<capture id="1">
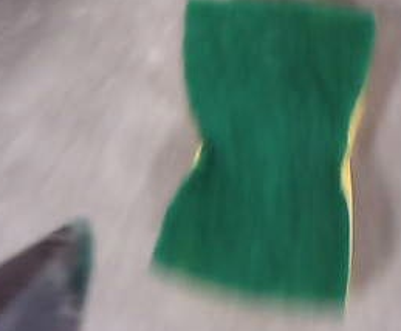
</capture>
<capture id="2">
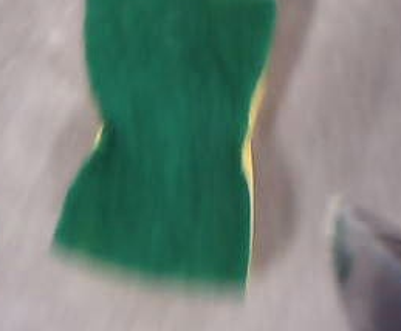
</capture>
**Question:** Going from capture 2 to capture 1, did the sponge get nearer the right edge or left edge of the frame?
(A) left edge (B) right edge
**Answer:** (B)

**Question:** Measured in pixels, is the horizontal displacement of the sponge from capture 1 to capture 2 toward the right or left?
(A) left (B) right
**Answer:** (A)

